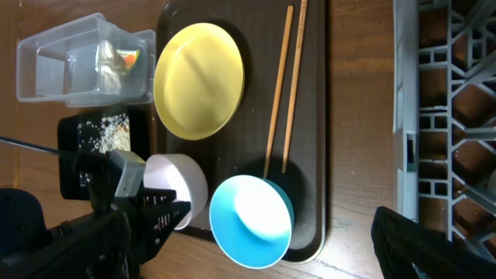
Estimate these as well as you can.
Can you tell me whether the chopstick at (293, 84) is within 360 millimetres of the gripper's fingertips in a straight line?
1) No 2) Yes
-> 2) Yes
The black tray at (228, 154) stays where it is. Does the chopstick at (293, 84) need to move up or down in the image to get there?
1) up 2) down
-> 2) down
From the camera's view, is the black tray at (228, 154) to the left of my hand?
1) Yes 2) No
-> 1) Yes
